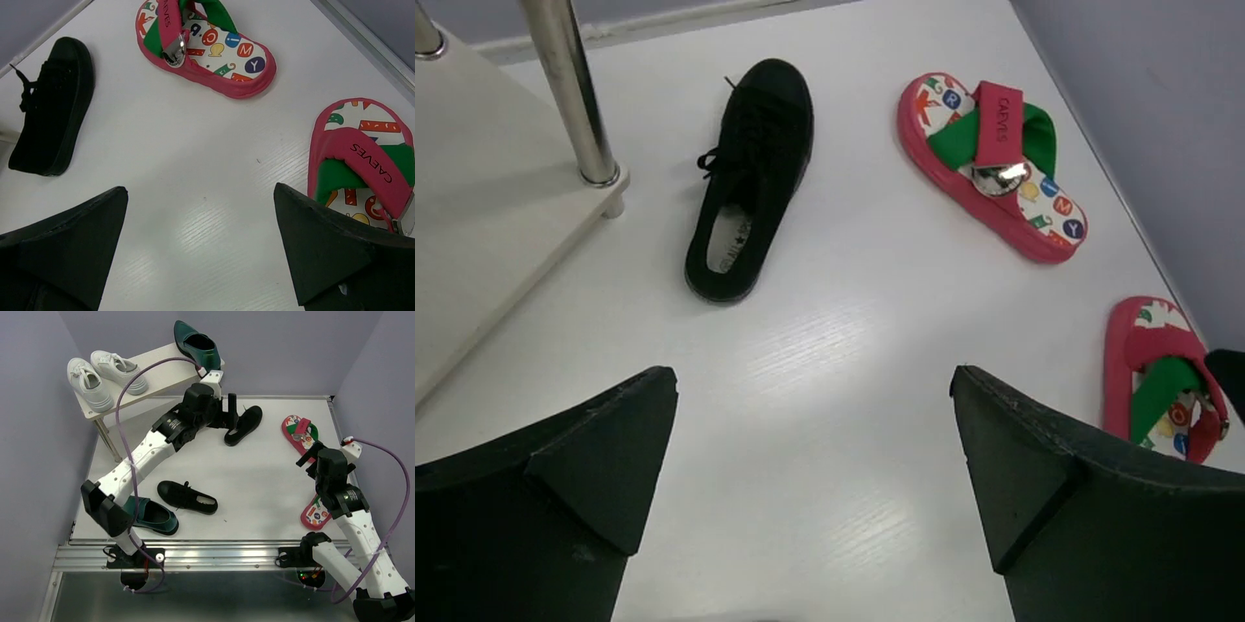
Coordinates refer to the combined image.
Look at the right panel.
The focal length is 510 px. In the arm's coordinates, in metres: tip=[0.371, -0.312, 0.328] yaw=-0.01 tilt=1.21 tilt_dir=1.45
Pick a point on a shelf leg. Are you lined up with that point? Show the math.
Shelf leg: pixel (571, 91)
Where the gripper would land if it went straight down: (729, 441)
Offset right in the picture: about -0.119 m
Offset up in the picture: about 0.193 m
Picture right, in the arm's axes = (cos(yaw), sin(yaw)) = (cos(-0.01), sin(-0.01)) = (1.000, -0.010)
Picture up, in the arm's axes = (-sin(yaw), cos(yaw)) = (0.010, 1.000)
Move = offset right * picture right + offset up * picture up = -0.119 * (1.000, -0.010) + 0.193 * (0.010, 1.000) = (-0.117, 0.194) m
New position = tip + move = (0.371, -0.312) + (-0.117, 0.194) = (0.254, -0.118) m
Length of the move = sqrt((-0.117)^2 + 0.194^2) = 0.227 m
Lined up (within 0.02 m)? 0.227 >= 0.02, so no
